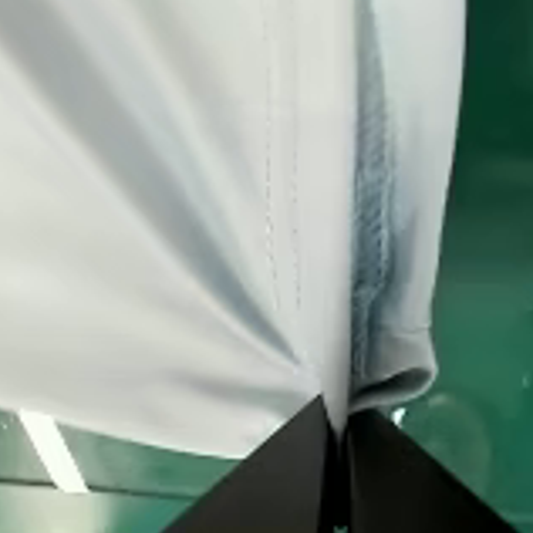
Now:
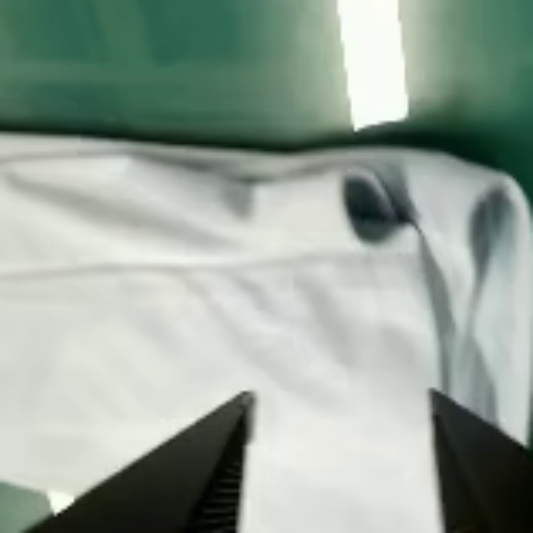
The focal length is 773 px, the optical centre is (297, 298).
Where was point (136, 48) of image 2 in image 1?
out of view
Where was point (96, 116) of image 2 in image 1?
out of view
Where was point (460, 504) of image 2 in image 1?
on the gripper
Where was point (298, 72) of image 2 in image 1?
out of view
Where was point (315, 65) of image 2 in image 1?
out of view
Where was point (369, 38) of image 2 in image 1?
out of view
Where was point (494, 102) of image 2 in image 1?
out of view
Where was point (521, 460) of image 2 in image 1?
on the gripper
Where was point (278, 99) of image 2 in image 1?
out of view
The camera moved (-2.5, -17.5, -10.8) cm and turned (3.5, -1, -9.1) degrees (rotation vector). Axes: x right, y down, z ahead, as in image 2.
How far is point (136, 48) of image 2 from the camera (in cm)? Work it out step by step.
Match in image 1: out of view, so can't triangulate
Depth ≈ 23.4 cm
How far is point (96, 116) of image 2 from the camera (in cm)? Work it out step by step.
Match in image 1: out of view, so can't triangulate
Depth ≈ 25.2 cm
